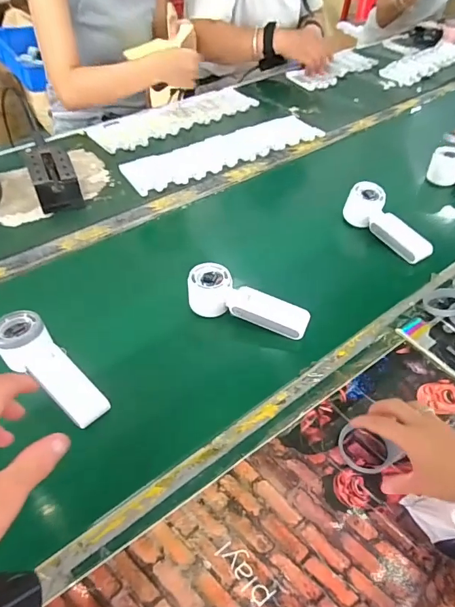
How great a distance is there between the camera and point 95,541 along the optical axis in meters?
0.377

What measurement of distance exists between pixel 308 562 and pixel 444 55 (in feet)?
4.585

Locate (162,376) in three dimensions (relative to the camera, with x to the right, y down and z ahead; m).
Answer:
(-0.081, 0.098, 0.539)

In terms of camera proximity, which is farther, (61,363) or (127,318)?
(127,318)

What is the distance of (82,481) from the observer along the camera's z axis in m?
0.450

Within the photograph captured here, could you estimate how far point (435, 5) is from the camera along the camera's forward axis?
1.741 metres

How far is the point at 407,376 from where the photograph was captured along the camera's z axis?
1.679 ft

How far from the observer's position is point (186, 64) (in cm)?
98.7

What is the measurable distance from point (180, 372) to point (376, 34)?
177.1 cm

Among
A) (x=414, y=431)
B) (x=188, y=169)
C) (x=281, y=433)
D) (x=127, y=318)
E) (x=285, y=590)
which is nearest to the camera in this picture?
(x=285, y=590)

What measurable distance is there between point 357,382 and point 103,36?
3.209 feet

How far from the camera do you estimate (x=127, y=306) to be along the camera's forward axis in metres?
0.721

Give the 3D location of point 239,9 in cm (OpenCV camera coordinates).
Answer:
(3.6, -72.0, 122.2)

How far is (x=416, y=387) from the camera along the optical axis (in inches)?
19.68

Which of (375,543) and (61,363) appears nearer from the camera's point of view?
(375,543)

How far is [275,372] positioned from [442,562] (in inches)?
11.70

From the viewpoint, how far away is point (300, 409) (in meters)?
0.478

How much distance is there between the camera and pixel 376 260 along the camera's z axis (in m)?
0.742

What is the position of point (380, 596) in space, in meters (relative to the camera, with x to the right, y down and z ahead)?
(0.136, 0.260, 0.338)

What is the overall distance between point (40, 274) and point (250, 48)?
82.1 cm

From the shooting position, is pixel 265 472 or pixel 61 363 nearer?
pixel 265 472

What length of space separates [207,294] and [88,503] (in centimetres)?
29.3

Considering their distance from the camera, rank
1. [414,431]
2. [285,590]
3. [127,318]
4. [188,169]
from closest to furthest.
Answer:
1. [285,590]
2. [414,431]
3. [127,318]
4. [188,169]
